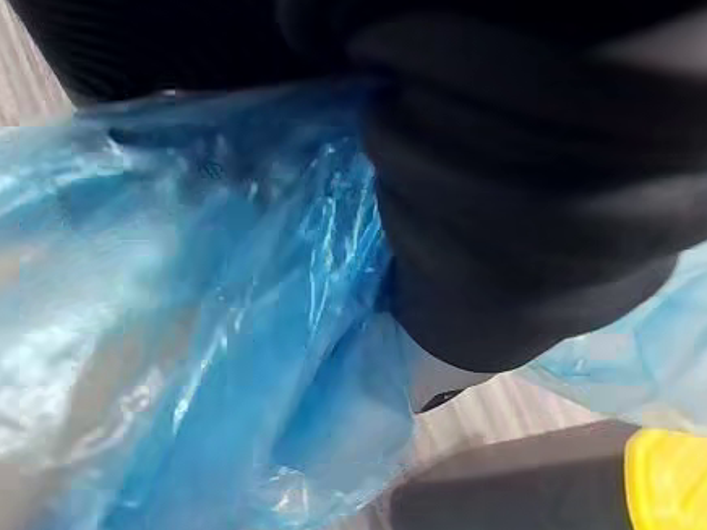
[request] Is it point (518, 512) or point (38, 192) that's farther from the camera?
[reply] point (518, 512)
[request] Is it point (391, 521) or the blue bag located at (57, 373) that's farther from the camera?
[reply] point (391, 521)
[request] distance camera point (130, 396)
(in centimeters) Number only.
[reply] 7.7
